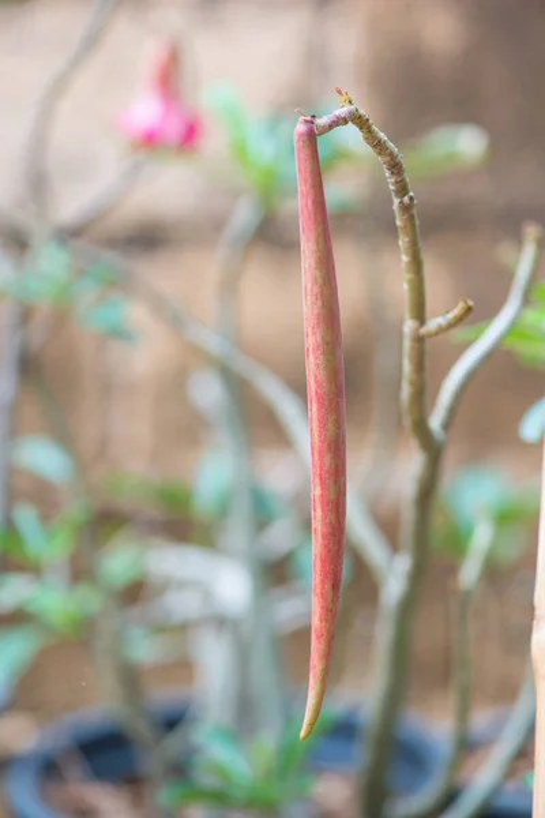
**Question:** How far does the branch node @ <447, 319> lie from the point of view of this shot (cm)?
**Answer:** I'd estimate 44.3 cm.

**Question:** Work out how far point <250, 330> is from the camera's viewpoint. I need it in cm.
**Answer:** The camera is 104.1 cm from point <250, 330>.

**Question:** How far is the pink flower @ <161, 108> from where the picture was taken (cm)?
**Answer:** 76.3 cm or so.

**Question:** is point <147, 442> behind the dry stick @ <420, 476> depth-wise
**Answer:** yes

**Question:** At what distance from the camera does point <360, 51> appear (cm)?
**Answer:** 100.1 cm.

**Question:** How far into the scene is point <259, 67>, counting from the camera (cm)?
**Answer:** 101.5 cm from the camera.

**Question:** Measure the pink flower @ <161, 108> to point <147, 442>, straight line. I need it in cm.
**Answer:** Estimated: 33.2 cm.

